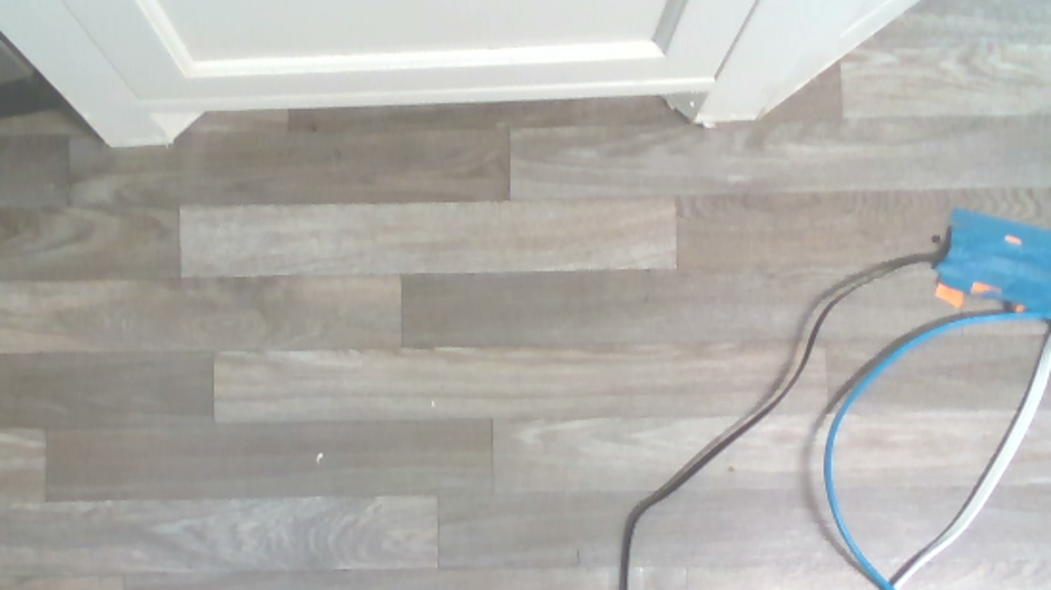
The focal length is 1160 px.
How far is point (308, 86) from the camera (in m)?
0.927
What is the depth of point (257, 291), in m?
1.033
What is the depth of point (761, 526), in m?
1.011
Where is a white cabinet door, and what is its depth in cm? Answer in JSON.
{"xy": [421, 20], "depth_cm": 84.0}
